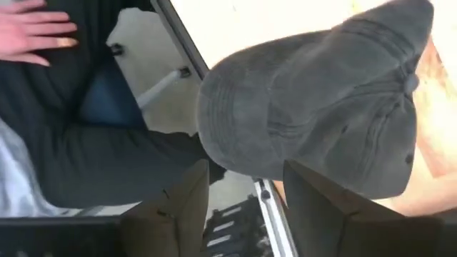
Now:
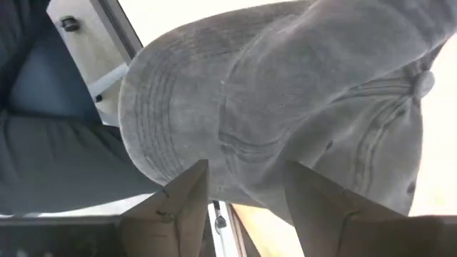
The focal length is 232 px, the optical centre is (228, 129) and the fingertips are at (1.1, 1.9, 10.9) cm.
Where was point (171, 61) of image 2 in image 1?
[232, 77]
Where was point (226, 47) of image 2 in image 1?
[270, 65]
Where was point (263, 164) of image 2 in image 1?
[298, 141]
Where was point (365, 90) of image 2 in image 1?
[368, 89]
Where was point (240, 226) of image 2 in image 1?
[280, 197]
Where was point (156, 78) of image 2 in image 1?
[222, 88]
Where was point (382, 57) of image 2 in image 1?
[373, 67]
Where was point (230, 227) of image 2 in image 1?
[273, 198]
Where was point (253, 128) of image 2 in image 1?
[291, 115]
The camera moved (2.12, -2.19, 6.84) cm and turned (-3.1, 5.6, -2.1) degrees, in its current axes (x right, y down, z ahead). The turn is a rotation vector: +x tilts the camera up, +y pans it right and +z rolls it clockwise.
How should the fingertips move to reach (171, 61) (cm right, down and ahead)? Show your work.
In image 1: (232, 77)
Lens distortion: small
Corrected for the turn = (232, 77) rotated by (3.1, -5.6, 2.1) degrees = (211, 63)
Shift in x = 211 - 171 = 40 px
Pixels from centre = 211 - 228 = -17 px
Depth = (focal length * move right - pixels from centre * move ahead) / shift = (232 * 2.12 - (-17) * 6.84) / 40 = (491.84 - (-116.28)) / 40 = 608.12 / 40 = 15.2 cm
Right of the camera = (x - centre x) * depth / focal length = (171 - 228) * 15.2 / 232 = -3.7 cm
Down from the camera = (y - centre y) * depth / focal length = (61 - 129) * 15.2 / 232 = -4.5 cm
Offset = (right, down, depth) - fingertips = (-3.7, -4.5, 15.2) - (1.1, 1.9, 10.9) = (-4.8, -6.4, 4.3) cm
Would the fingertips close on that exact spot? no
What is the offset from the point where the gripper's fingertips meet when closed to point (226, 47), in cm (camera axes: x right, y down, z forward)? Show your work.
In image 1: (270, 65)
Lens distortion: small
Corrected for the turn = (270, 65) rotated by (3.1, -5.6, 2.1) degrees = (250, 53)
Shift in x = 250 - 226 = 24 px
Pixels from centre = 250 - 228 = 22 px
Depth = (focal length * move right - pixels from centre * move ahead) / shift = (232 * 2.12 - 22 * 6.84) / 24 = (491.84 - 150.48) / 24 = 341.36 / 24 = 14.2 cm
Right of the camera = (x - centre x) * depth / focal length = (226 - 228) * 14.2 / 232 = -0.1 cm
Down from the camera = (y - centre y) * depth / focal length = (47 - 129) * 14.2 / 232 = -5.0 cm
Offset = (right, down, depth) - fingertips = (-0.1, -5.0, 14.2) - (1.1, 1.9, 10.9) = (-1.2, -6.9, 3.3) cm
Would the fingertips close on that exact spot? no
